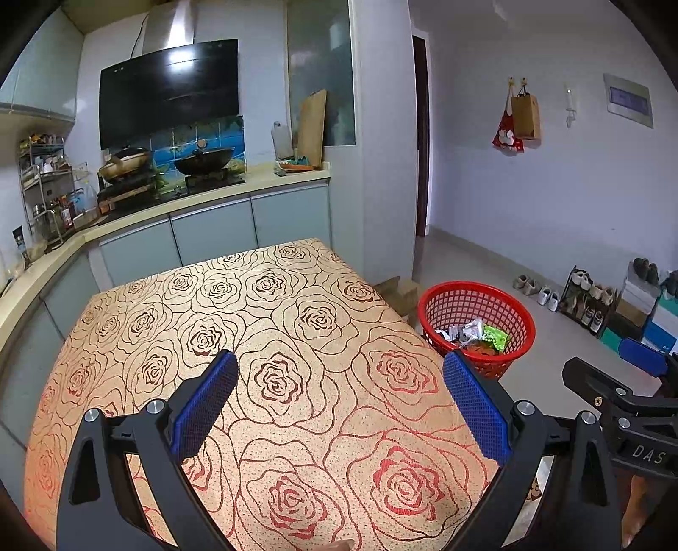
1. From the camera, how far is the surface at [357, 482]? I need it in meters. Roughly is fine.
Around 0.18 m
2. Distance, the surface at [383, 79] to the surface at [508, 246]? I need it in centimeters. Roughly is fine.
Around 164 cm
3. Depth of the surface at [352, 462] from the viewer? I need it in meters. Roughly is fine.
Around 0.19 m
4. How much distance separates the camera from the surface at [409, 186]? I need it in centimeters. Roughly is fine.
Around 109 cm
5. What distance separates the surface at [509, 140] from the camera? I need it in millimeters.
Around 1357 mm
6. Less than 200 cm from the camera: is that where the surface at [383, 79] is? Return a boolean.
True
